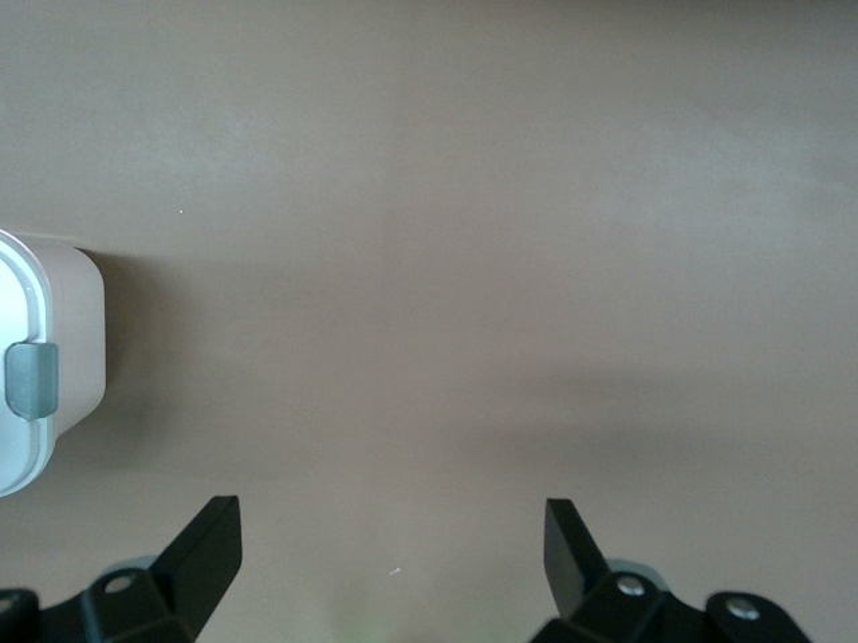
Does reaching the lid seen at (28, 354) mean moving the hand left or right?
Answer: left
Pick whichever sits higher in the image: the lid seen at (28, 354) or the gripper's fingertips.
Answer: the lid seen at (28, 354)
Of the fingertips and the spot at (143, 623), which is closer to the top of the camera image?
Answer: the fingertips
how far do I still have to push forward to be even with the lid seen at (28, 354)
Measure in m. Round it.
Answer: 0.25
